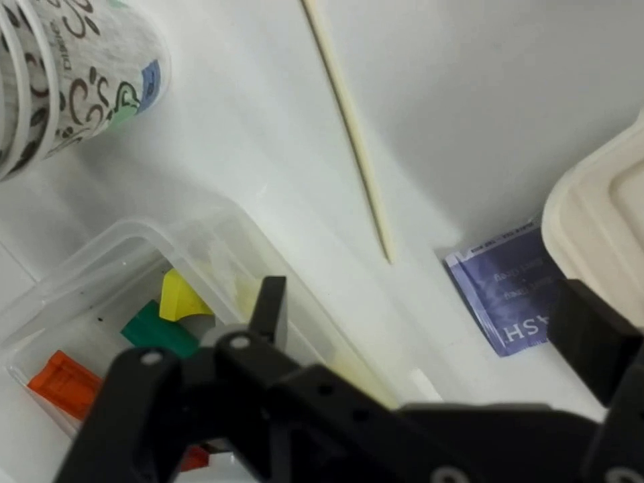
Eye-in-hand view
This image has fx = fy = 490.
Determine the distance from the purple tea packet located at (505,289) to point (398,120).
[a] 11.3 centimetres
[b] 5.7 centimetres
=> a
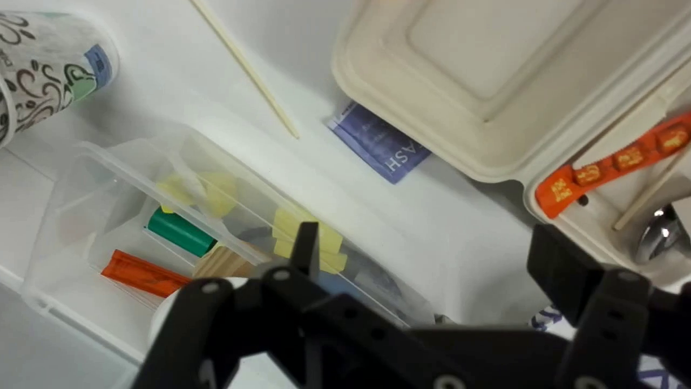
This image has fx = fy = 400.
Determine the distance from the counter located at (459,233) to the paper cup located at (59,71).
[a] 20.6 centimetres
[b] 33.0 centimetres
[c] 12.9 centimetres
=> b
